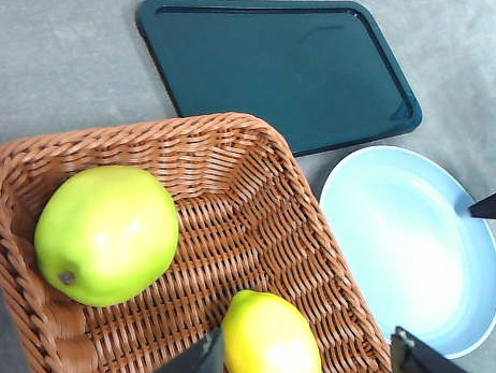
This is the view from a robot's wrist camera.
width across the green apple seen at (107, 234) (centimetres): 8
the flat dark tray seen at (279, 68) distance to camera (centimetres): 47
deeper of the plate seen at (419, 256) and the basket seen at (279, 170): plate
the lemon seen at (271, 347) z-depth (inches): 11
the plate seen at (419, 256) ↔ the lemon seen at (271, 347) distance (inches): 9
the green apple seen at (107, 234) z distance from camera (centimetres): 25
